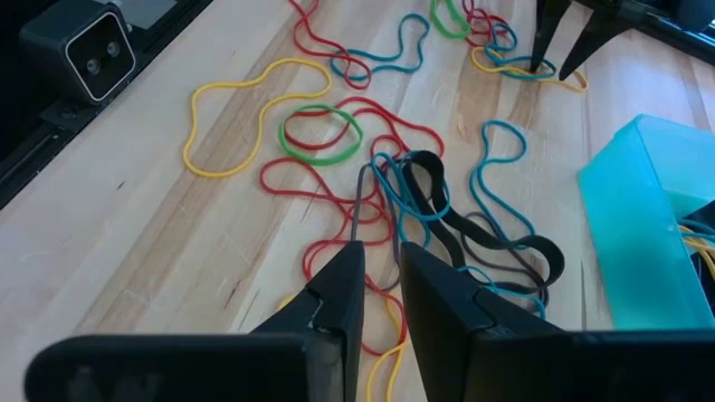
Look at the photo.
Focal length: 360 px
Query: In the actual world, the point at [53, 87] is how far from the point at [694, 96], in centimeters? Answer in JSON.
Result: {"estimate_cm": 64.9}
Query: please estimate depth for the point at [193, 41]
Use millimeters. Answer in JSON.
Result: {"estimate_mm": 287}
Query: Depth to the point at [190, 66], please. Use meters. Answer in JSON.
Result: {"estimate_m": 0.275}
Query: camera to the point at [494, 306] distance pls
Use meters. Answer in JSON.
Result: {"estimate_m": 0.068}
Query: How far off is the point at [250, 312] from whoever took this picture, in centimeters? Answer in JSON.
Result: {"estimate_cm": 20.5}
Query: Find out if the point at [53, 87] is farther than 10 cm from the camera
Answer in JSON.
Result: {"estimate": true}
